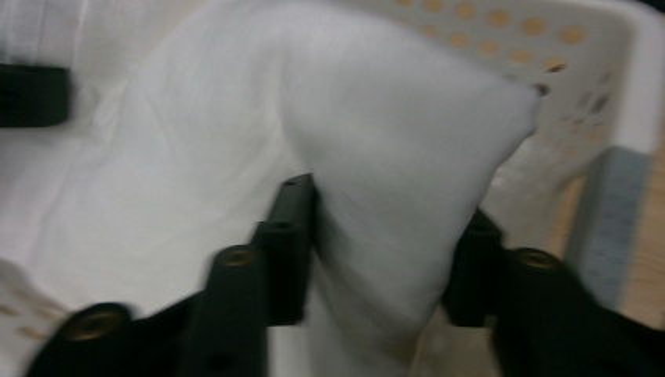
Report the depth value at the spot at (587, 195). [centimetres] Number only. 10.4
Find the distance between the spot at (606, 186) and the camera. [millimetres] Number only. 97
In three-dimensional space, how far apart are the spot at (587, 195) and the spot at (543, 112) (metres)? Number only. 0.089
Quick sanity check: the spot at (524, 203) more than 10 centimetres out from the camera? yes
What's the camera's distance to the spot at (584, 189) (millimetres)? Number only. 108
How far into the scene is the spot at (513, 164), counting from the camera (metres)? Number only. 0.190
